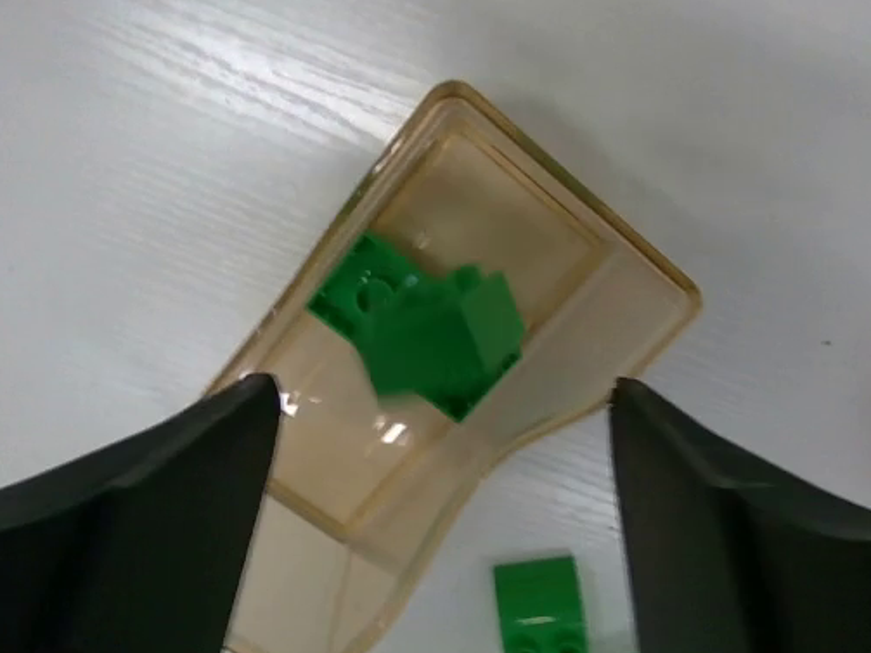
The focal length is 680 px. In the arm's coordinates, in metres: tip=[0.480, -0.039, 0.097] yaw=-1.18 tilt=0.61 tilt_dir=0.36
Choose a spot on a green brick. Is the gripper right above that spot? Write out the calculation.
Green brick: pixel (542, 627)
Going straight down, the gripper lands at: (435, 352)
Offset right in the picture ≈ 0.038 m
Offset up in the picture ≈ -0.116 m
Picture right, in the arm's axes = (cos(yaw), sin(yaw)) = (cos(-1.18), sin(-1.18)) = (0.381, -0.925)
Picture up, in the arm's axes = (-sin(yaw), cos(yaw)) = (0.925, 0.381)
Move = offset right · picture right + offset up · picture up = 0.038 · (0.381, -0.925) + (-0.116) · (0.925, 0.381) = (-0.093, -0.079) m
Goal = tip + move = (0.480, -0.039) + (-0.093, -0.079) = (0.387, -0.118) m
Length of the move = √((-0.093)² + (-0.079)²) = 0.122 m
Lined up (within 0.02 m)? 0.122 ≥ 0.02, so no
